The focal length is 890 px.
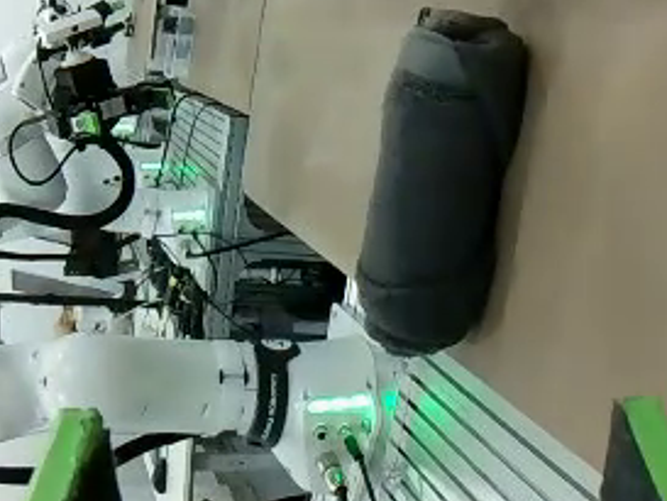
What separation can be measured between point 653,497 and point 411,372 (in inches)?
33.43

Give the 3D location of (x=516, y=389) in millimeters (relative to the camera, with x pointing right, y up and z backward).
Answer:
(107, -82, -507)

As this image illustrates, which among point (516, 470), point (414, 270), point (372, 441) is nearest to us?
point (414, 270)

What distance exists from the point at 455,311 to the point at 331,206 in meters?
0.338

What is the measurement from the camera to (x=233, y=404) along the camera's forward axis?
100.2 centimetres

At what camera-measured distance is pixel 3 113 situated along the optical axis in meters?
1.097

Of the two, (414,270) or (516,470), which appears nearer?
(414,270)

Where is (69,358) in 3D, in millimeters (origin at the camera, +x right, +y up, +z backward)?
(-283, -117, -918)

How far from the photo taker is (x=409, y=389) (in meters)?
0.971

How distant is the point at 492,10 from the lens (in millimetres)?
563

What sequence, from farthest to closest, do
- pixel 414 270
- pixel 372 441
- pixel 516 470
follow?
pixel 372 441 → pixel 516 470 → pixel 414 270

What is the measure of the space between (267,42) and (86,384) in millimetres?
498

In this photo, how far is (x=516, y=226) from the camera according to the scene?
20.43 inches

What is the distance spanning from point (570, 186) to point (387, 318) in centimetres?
13.8

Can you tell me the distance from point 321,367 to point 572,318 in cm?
62.6

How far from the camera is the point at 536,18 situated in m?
0.511

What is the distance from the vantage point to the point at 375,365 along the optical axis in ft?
3.458

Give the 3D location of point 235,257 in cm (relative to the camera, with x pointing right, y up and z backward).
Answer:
(-24.6, -1.9, -222.1)

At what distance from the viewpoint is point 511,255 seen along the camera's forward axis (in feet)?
1.709

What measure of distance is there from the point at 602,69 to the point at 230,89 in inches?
79.86

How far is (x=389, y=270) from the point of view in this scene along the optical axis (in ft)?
1.712
